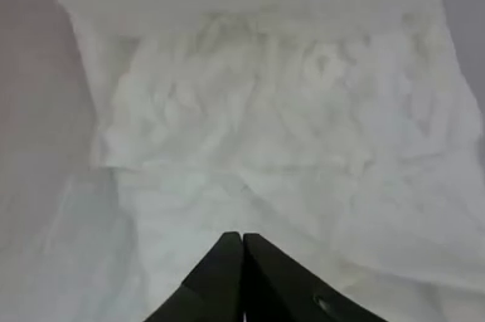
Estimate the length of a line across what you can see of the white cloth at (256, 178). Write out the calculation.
Real size: about 21.9 cm
Edge pixels: (119, 185), (480, 168)
Size in pixels = sqrt((480 - 119)^2 + (185 - 168)^2) = 361 px
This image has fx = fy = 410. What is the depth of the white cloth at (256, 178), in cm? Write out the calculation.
Depth = focal length * real size / size in pixels = 410 * 21.9 / 361 = 24.9 cm
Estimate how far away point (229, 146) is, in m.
0.26
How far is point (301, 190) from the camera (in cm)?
24.9
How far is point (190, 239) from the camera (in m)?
0.25
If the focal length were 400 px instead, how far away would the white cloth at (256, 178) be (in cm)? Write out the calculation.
Depth = focal length * real size / size in pixels = 400 * 21.9 / 361 = 24.3 cm
